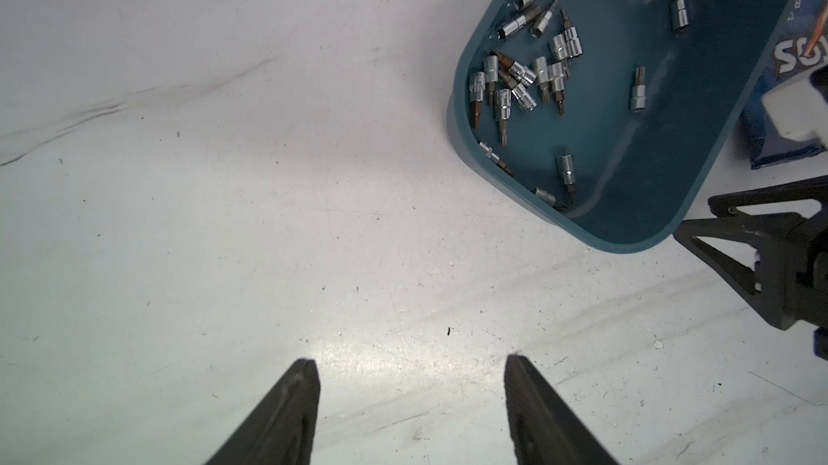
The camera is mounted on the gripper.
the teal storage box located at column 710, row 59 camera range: 232 mm.
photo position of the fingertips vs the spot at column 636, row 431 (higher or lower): Higher.
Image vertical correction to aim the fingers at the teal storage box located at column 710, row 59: Up.
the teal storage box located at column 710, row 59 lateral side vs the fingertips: Right.
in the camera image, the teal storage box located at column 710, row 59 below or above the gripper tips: Above.
